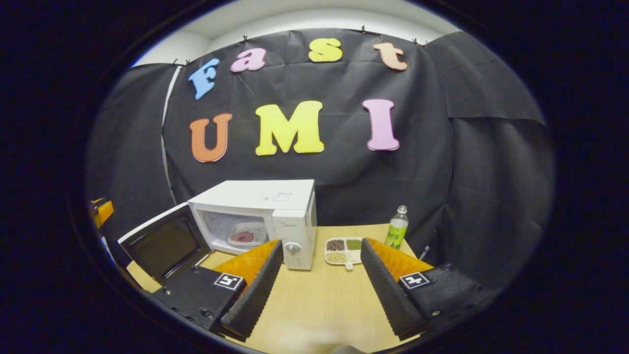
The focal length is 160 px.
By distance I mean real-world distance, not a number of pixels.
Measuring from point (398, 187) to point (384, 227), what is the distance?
0.836 ft

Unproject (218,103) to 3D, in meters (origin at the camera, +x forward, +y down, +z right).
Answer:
(0.675, -0.519, -0.576)

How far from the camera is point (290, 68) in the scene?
2.124 feet

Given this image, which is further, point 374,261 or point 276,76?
point 276,76

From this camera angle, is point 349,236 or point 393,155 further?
point 393,155

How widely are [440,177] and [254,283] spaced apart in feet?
3.177

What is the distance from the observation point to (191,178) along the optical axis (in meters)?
0.801

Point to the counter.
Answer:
(314, 305)

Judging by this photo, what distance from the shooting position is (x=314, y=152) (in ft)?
2.503

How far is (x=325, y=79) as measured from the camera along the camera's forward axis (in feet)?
2.170

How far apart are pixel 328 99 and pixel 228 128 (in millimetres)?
563

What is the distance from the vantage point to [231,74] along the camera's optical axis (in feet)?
2.038

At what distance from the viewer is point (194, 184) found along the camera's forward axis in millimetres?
811

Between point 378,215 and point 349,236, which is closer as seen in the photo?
point 349,236

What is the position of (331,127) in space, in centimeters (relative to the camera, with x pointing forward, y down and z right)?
(72.5, -29.8, 7.5)

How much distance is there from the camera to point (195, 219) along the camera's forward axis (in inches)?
16.38

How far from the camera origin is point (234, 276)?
6.8 cm

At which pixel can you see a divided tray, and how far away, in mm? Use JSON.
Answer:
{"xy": [343, 250], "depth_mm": 520}

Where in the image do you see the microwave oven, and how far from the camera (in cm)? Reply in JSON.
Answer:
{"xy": [274, 216], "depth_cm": 36.1}

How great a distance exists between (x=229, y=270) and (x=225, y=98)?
96.5cm

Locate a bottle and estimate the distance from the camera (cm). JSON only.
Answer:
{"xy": [396, 233], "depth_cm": 42.8}

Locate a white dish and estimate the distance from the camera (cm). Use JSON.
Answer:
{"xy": [246, 233], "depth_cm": 57.7}
